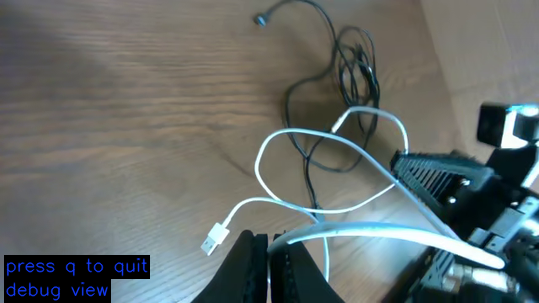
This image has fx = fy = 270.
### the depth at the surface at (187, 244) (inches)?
About 12.0 inches

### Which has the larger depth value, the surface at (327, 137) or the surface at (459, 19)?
The surface at (459, 19)

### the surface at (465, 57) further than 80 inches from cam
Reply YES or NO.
NO

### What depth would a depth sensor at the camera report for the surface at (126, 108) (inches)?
About 11.5 inches

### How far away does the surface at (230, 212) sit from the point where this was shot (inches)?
About 13.5 inches

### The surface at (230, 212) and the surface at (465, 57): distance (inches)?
About 34.1 inches

